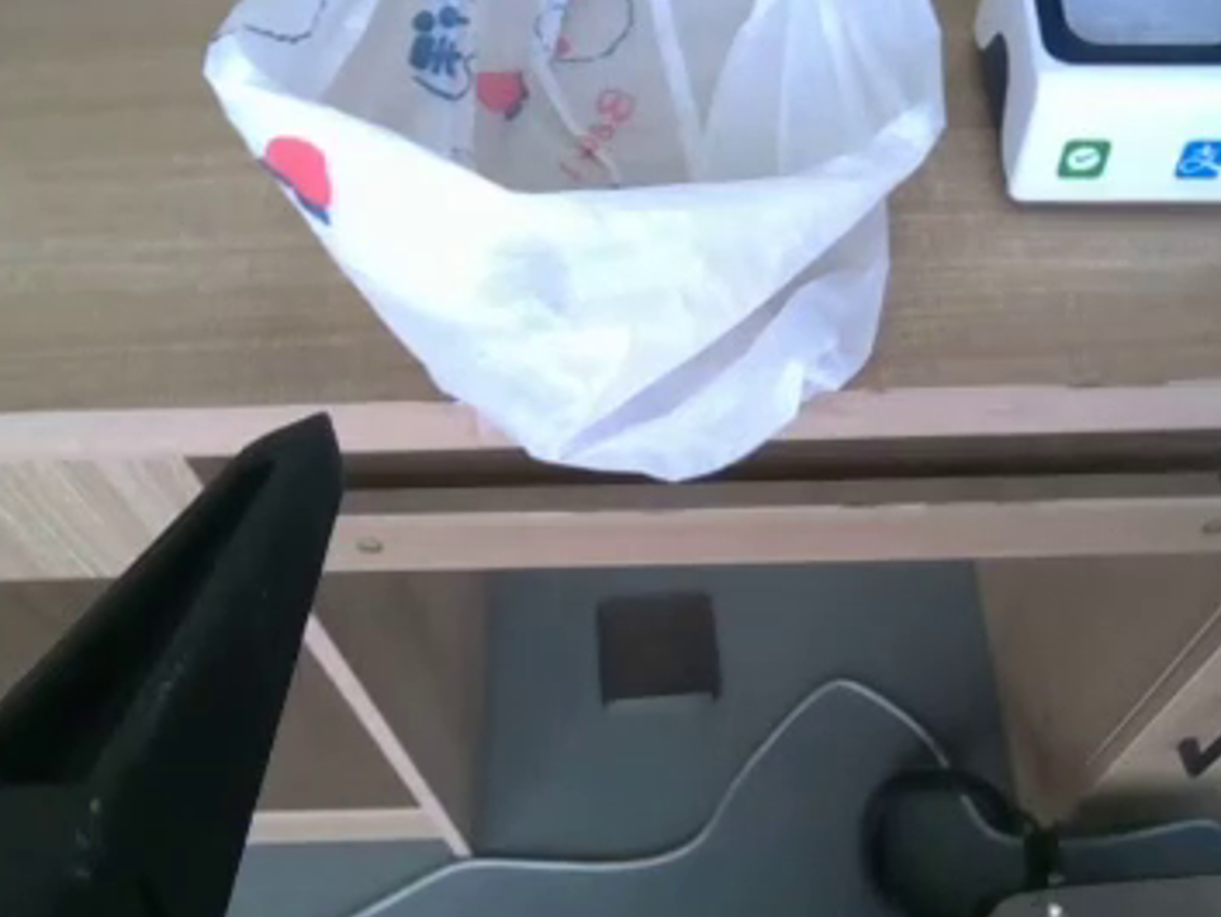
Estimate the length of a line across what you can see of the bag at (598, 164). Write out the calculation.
Real size: about 22.7 cm
Endpoints: (264, 164), (918, 164)
Apparent size = 918 - 264 = 654 px
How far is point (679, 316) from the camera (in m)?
0.36
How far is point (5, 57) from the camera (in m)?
0.51
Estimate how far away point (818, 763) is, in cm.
106.7
